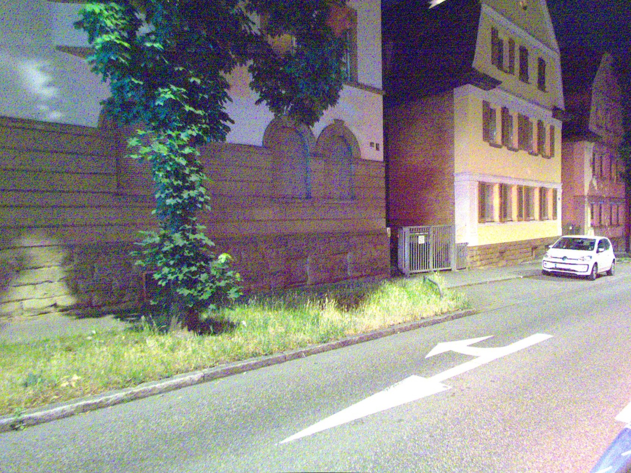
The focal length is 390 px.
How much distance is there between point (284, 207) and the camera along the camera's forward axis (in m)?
9.20

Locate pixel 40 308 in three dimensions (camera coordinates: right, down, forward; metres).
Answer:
(-4.32, 1.09, 6.27)

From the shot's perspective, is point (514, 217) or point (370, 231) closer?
point (370, 231)

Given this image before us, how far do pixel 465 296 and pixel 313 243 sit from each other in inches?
148

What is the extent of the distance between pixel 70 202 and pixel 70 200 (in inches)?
1.0

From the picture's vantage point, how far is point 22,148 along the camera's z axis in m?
6.12

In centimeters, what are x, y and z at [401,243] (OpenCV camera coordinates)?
(281, 23, 1270)

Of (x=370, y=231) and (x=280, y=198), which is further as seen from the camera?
(x=370, y=231)

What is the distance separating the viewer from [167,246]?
4734 mm

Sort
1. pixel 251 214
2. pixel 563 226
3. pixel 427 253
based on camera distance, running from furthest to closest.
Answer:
1. pixel 563 226
2. pixel 427 253
3. pixel 251 214

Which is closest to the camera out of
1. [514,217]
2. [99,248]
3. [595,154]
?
[99,248]

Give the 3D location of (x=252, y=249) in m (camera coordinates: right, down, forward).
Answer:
(-1.36, 0.28, 8.63)

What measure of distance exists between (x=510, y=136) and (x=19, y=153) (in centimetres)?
1749

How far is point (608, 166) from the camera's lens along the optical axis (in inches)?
989

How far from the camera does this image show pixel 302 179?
382 inches

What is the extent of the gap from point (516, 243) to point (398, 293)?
11.4 meters

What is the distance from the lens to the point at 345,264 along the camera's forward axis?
10.5m

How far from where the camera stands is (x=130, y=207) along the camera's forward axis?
710cm

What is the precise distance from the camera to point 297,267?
31.3ft

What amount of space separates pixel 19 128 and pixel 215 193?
3.29 meters

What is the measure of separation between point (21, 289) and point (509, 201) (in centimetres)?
1636

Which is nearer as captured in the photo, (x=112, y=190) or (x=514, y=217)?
(x=112, y=190)

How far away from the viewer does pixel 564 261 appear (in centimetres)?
1339
